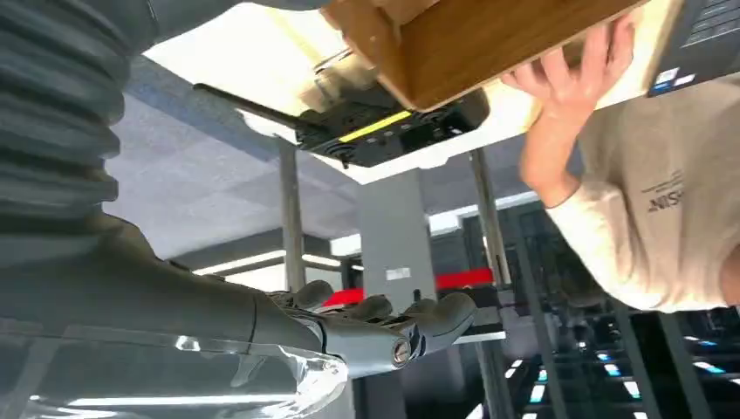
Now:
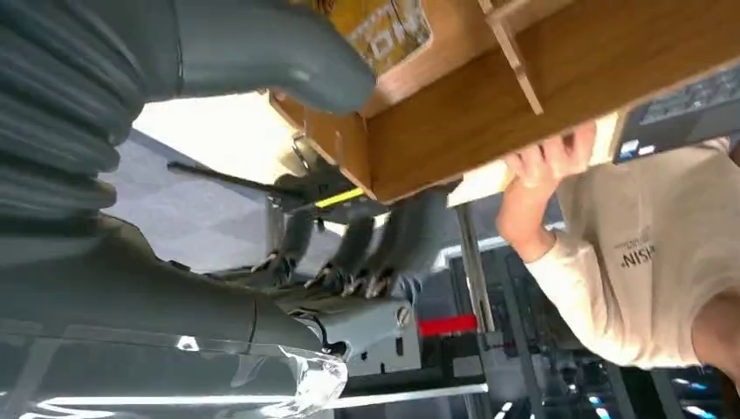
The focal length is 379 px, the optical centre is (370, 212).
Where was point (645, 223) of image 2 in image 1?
[675, 166]
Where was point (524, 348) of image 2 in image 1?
[537, 306]
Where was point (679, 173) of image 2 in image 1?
[714, 112]
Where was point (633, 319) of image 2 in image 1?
[660, 263]
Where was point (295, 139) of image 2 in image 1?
[317, 72]
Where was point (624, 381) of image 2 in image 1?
[636, 335]
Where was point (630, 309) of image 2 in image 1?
[657, 253]
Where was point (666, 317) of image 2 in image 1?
[694, 260]
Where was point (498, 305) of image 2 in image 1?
[511, 265]
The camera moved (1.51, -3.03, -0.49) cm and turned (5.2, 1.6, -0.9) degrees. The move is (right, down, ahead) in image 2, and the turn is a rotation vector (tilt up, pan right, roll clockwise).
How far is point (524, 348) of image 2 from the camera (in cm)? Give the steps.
Match in image 1: (537, 306)
Lens distortion: small
With the camera's turn undone = (537, 306) rotated by (-5.2, -1.6, 0.9) degrees = (527, 345)
Disparity in x = 527 - 524 = 3 px, too small to triangulate
Estimated depth ~ 324.6 cm
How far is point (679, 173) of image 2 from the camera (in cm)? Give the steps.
Match in image 1: (714, 112)
Lens distortion: small
With the camera's turn undone = (714, 112) rotated by (-5.2, -1.6, 0.9) degrees = (690, 155)
Disparity in y = 155 - 173 = -18 px
Pixels from centre = 155 - 212 = -57 px
Depth = (focal length * move down - pixels from centre * move ahead) / disparity = (379 * (-3.03) - (-57) * (-0.49)) / (-18) = (-1148.37 - 27.93) / (-18) = -1176.3 / (-18) = 65.3 cm
